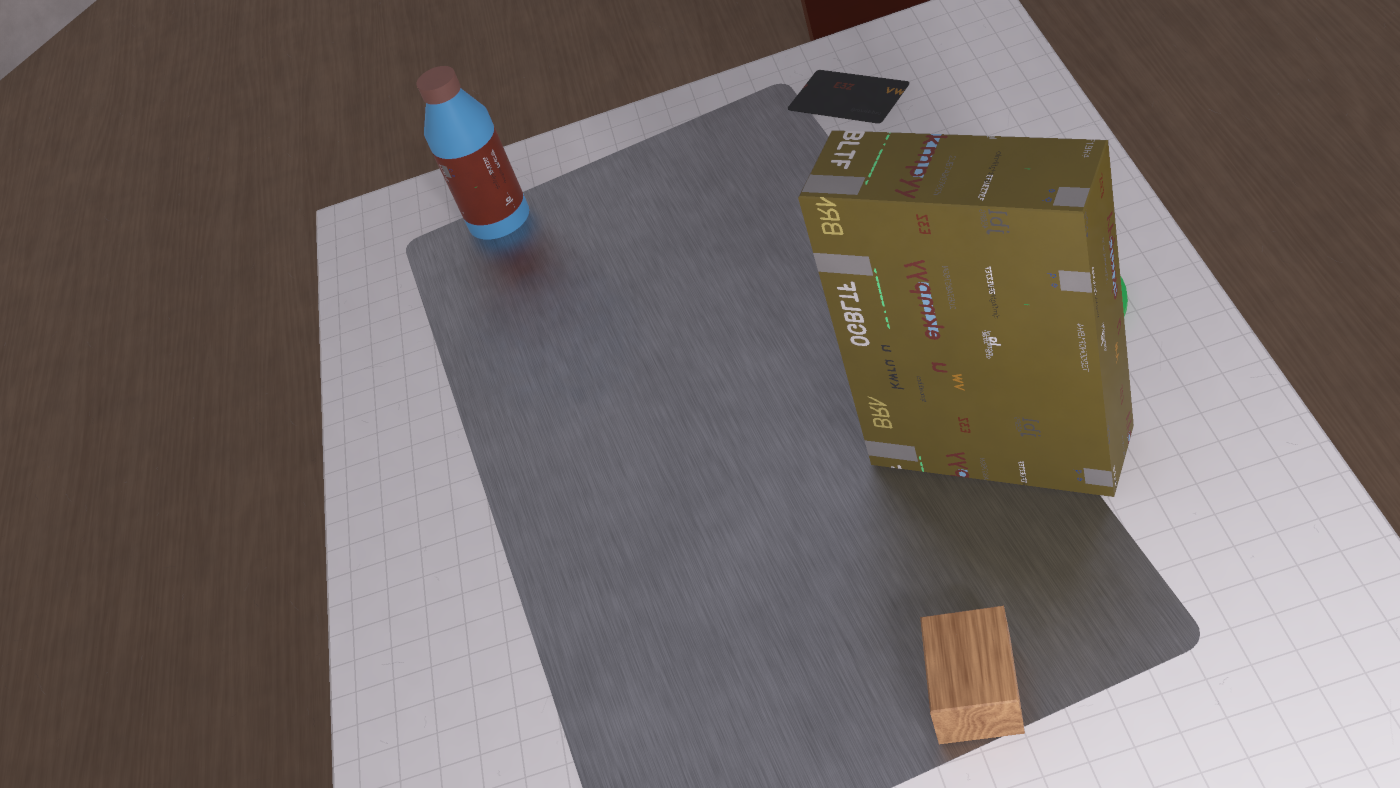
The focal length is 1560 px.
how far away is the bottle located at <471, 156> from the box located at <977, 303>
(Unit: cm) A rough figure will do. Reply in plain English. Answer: About 49 centimeters apart.
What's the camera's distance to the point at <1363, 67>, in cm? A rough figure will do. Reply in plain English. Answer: Maybe 207 centimeters.
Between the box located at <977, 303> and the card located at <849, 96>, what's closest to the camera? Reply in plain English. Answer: The box is the nearer one.
